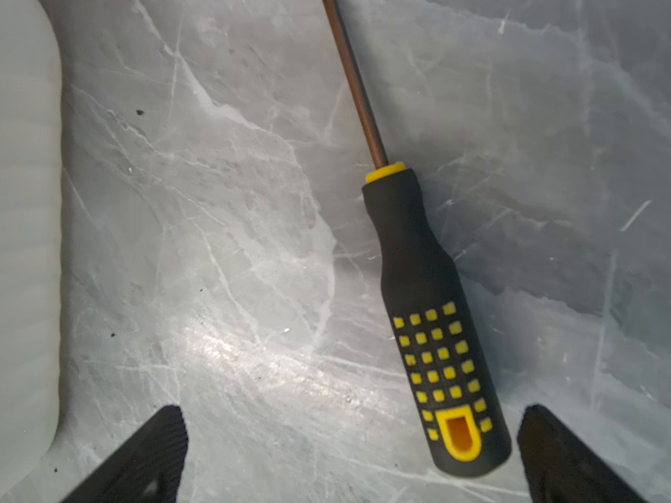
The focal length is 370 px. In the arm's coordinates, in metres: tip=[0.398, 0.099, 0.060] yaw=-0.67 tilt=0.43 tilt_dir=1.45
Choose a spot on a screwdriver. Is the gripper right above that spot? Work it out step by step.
Screwdriver: pixel (426, 306)
Going straight down, the gripper lands at: (386, 344)
Gap right in the image: about 0.017 m
Gap up in the image: about 0.024 m
Image right, in the arm's axes = (cos(yaw), sin(yaw)) = (cos(-0.67), sin(-0.67)) = (0.784, -0.621)
Image up, in the arm's axes = (-sin(yaw), cos(yaw)) = (0.621, 0.784)
Move = gap right * image right + gap up * image up = 0.017 * (0.784, -0.621) + 0.024 * (0.621, 0.784) = (0.028, 0.008) m
Goal = tip + move = (0.398, 0.099) + (0.028, 0.008) = (0.426, 0.107) m
Length of the move = sqrt(0.028^2 + 0.008^2) = 0.029 m
Lined up (within 0.02 m)? 0.029 >= 0.02, so no
